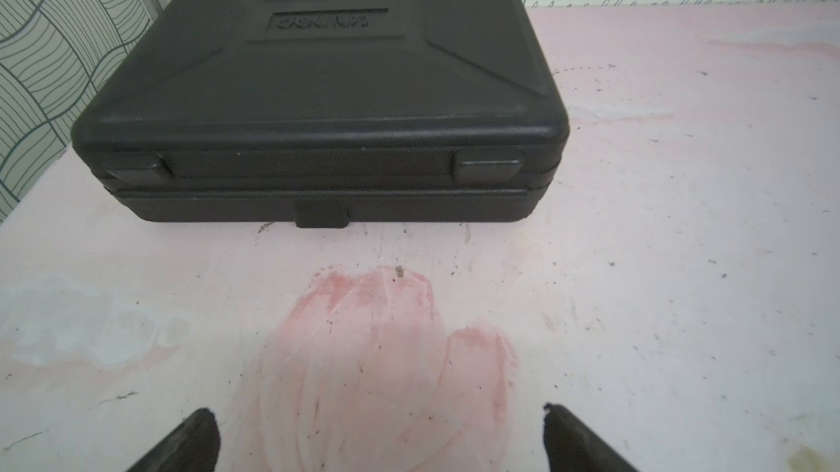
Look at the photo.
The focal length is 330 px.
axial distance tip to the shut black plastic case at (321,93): 10.3 cm
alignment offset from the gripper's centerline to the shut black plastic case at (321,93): Left by 2.7 cm / up by 7.5 cm
